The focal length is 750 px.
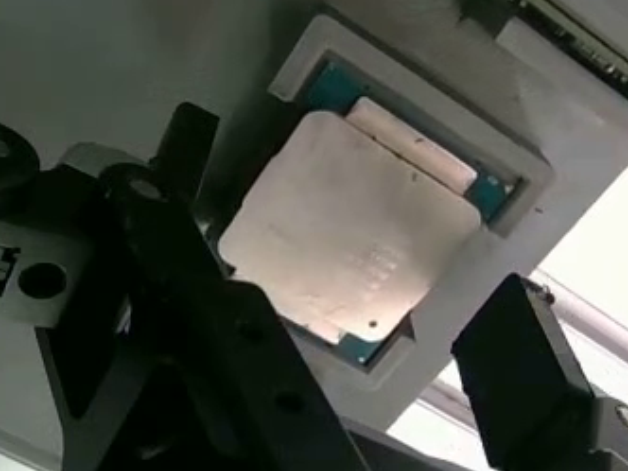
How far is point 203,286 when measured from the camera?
9.3 cm

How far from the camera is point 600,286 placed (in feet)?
0.596

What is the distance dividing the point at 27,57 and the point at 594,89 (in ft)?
0.353

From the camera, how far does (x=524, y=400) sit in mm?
131

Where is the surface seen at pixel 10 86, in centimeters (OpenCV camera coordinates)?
(-6.2, -3.0, 15.2)

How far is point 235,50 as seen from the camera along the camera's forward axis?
0.149 meters

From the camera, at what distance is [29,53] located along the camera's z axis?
0.149m

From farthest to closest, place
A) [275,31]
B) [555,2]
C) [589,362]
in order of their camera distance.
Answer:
[589,362] > [275,31] > [555,2]

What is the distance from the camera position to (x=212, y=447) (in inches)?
3.04

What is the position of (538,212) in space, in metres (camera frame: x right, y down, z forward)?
(0.049, -0.005, 0.165)

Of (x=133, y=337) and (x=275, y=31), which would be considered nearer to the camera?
(x=133, y=337)

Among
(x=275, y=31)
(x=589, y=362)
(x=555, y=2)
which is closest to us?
(x=555, y=2)

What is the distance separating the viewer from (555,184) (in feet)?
0.529

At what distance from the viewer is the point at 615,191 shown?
0.170m

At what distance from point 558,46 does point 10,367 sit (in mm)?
144

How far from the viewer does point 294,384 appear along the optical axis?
0.083 meters

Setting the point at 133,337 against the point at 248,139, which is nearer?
the point at 133,337

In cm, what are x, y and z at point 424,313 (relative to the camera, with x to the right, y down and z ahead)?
(2.6, 1.8, 17.4)

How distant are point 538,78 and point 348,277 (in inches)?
2.16

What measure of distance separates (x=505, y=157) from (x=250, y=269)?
0.183 feet

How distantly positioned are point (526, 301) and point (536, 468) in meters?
0.036

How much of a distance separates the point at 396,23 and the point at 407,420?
0.105 m
